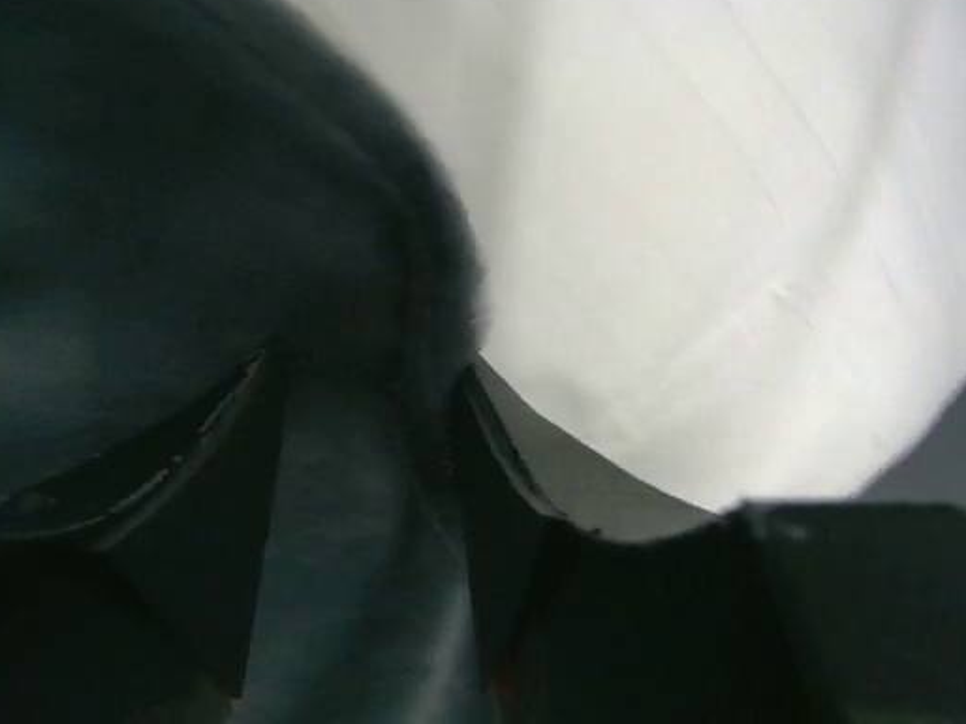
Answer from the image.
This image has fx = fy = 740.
[INFO] forward gripper travel left to the white pillow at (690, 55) (centimetres): 9
[INFO] lateral correction for the white pillow: right
